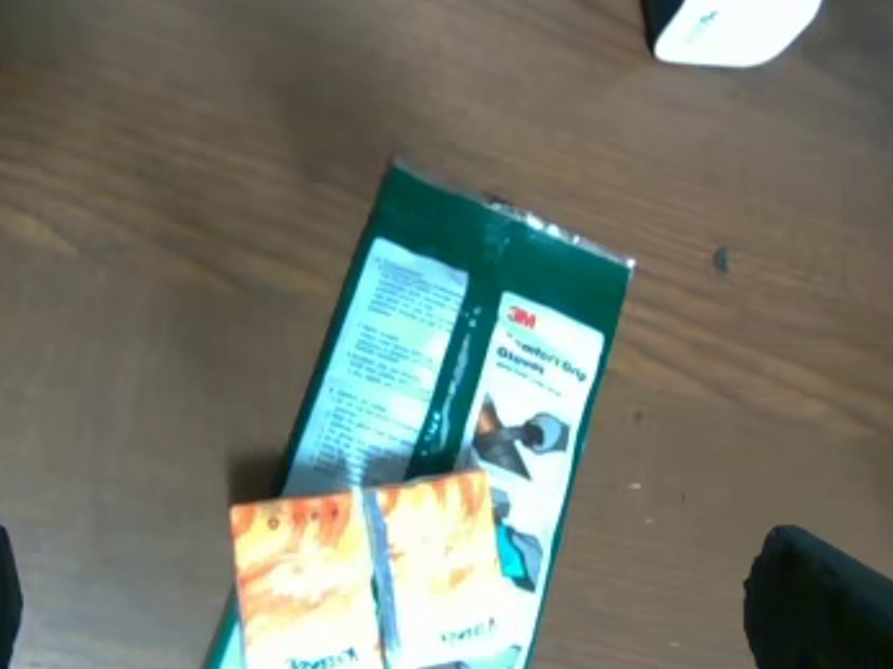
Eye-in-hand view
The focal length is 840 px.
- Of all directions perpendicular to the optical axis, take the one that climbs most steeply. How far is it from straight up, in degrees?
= 67
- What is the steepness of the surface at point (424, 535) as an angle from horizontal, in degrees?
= 2
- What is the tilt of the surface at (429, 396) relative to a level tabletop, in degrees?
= 2
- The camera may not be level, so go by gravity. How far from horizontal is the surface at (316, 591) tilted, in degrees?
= 3
